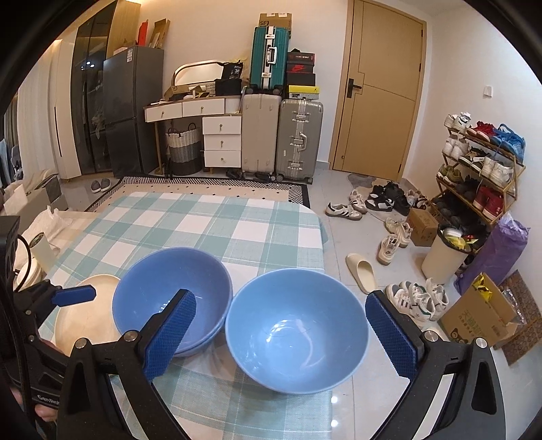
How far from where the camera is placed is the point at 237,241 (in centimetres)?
52.7

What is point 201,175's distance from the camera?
2.08 meters

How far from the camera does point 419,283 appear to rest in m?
1.11

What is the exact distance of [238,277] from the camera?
0.43 meters

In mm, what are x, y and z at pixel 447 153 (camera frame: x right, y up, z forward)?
(1388, 682, 1217)

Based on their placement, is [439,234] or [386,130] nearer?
[439,234]

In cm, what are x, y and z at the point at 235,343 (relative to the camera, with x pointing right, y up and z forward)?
(-5.7, -13.8, 23.6)

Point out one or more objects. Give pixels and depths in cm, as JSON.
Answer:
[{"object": "lighter bowl", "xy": [294, 334], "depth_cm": 31.8}]

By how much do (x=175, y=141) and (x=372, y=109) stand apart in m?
2.27

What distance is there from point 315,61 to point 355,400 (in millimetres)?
2811

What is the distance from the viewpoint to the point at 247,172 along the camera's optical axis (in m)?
2.05

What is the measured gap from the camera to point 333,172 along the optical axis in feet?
7.93

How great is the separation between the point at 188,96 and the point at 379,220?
2194mm

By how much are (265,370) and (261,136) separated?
1.91 m

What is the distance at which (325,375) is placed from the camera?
234 millimetres

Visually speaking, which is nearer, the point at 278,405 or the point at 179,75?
the point at 278,405

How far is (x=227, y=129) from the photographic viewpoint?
1761 millimetres

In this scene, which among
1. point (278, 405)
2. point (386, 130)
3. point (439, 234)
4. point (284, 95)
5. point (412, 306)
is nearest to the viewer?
point (278, 405)
